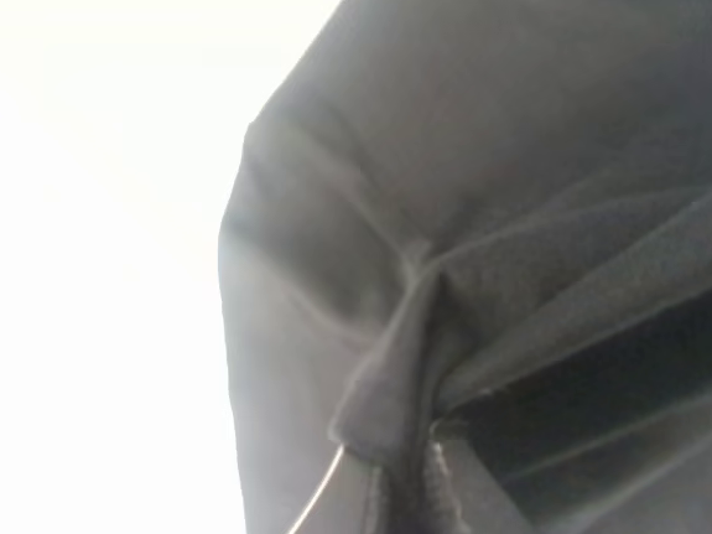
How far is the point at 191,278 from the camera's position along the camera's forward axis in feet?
1.019

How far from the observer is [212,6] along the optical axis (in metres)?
0.315

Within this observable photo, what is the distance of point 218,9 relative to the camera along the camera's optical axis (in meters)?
0.314

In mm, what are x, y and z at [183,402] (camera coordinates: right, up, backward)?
(-70, -55, -310)

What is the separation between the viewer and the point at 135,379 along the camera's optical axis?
314 millimetres

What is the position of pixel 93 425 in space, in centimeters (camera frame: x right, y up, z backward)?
(-10.9, -6.6, -31.6)

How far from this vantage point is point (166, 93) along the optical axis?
1.040ft

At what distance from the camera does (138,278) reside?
1.036ft

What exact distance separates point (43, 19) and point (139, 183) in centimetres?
8.7

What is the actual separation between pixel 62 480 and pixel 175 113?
15.9cm

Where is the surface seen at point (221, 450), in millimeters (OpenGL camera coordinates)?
(-54, -74, -306)

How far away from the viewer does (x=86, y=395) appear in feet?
1.042

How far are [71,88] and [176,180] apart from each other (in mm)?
63

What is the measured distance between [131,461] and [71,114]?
0.487 ft

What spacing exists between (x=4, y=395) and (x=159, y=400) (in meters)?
0.070

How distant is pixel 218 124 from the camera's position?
0.312 metres

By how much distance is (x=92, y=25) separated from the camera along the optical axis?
0.325 m

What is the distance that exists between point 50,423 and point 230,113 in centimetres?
15.0
